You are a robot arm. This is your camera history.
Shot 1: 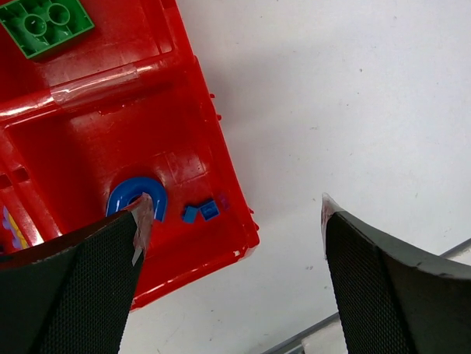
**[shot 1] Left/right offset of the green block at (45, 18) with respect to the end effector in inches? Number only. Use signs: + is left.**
+5.0

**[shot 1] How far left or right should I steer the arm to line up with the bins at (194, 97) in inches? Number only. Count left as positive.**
+1.1

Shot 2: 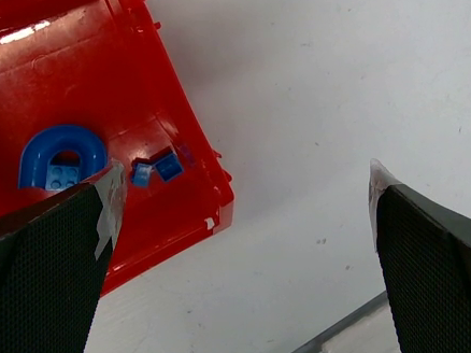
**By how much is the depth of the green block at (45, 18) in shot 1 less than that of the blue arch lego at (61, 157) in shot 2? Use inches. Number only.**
2.2

